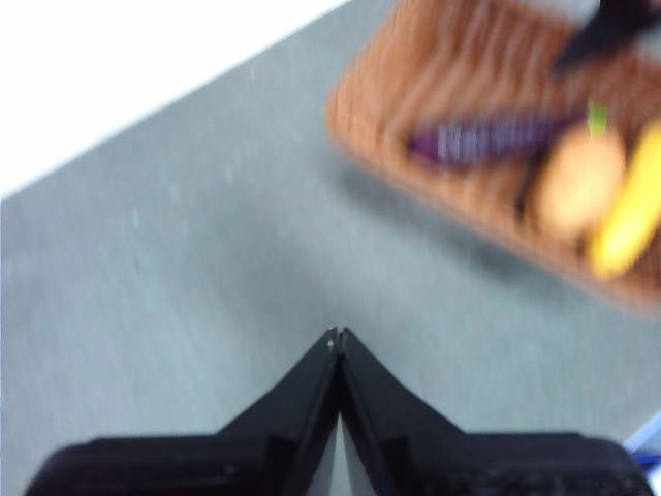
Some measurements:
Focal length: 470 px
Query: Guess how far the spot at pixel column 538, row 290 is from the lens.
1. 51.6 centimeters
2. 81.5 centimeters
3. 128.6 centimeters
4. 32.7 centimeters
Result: 1.
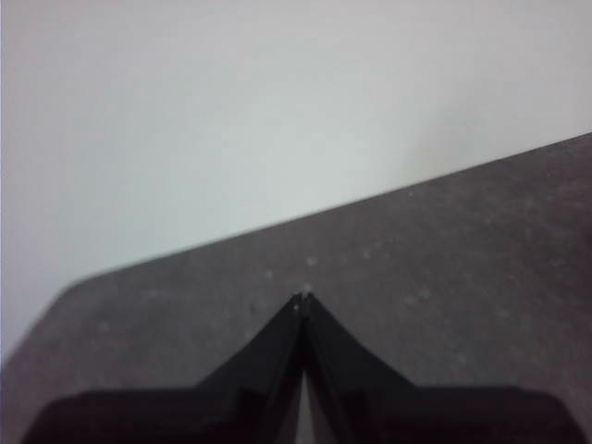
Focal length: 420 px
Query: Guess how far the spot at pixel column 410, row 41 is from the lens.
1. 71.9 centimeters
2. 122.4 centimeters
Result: 1.
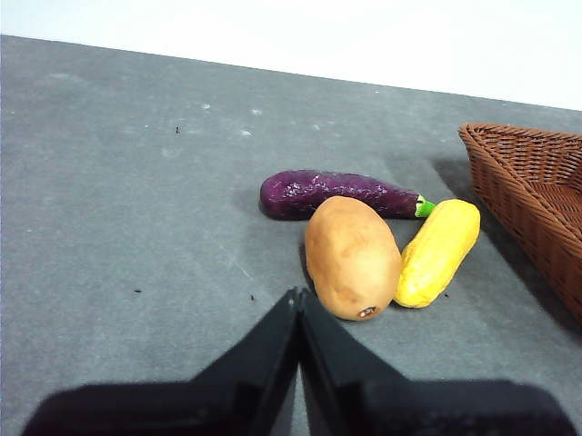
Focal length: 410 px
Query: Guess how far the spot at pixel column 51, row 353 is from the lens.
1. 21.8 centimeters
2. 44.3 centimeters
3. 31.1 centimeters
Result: 1.
